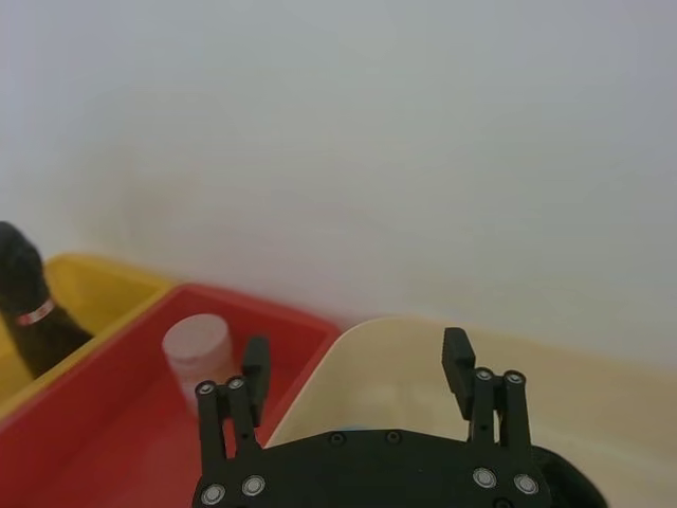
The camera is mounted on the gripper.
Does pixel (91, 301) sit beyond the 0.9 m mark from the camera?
nope
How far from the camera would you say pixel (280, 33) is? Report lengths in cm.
about 26.6 cm
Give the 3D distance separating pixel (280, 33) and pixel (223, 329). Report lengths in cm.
about 21.9 cm
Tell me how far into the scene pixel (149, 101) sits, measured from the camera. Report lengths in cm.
about 34.1 cm
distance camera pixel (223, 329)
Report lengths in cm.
about 33.0 cm
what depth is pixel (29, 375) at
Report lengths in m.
about 0.408 m
